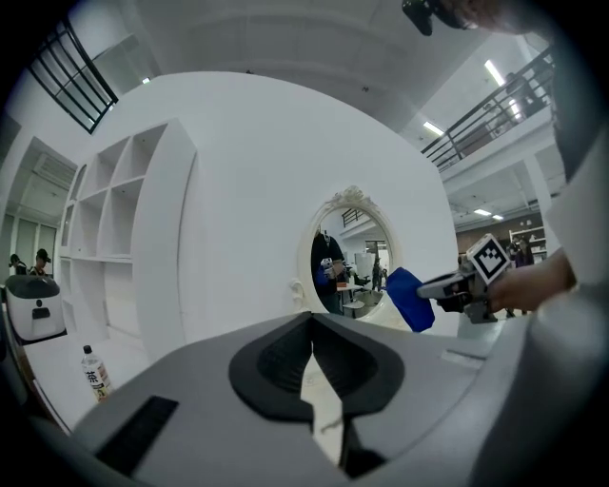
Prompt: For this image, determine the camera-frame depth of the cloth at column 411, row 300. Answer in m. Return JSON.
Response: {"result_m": 0.254}

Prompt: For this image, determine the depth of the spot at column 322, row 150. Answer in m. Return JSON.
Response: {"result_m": 0.765}

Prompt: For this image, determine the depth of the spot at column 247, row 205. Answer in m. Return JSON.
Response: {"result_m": 0.647}

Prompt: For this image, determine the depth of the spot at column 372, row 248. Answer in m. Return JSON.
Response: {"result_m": 0.764}

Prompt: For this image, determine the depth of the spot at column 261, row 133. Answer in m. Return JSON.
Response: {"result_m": 0.719}

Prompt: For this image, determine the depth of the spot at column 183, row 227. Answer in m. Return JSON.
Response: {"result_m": 0.577}

